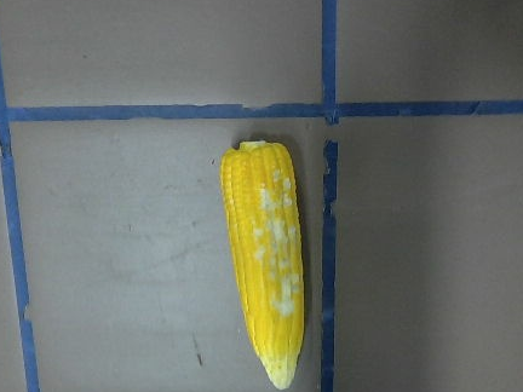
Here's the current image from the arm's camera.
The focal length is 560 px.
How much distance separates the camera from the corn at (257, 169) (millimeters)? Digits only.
368

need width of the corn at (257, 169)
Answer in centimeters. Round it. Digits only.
5

